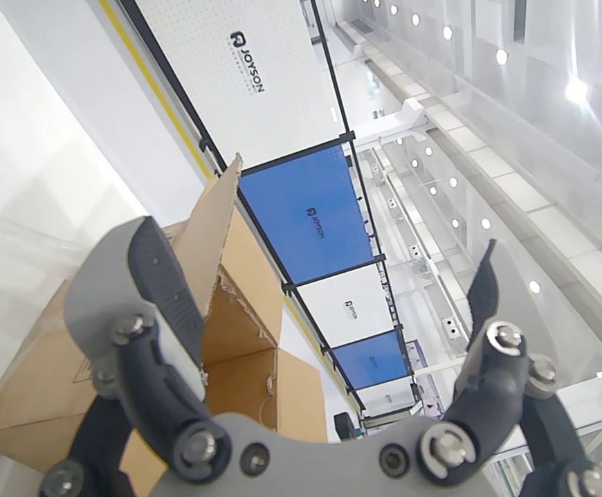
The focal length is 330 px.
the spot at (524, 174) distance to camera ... 8.525 m
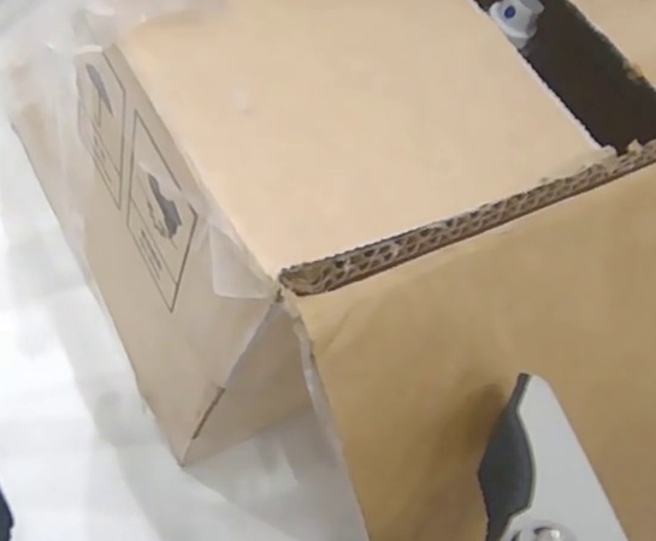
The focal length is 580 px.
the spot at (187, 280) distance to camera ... 0.143 m
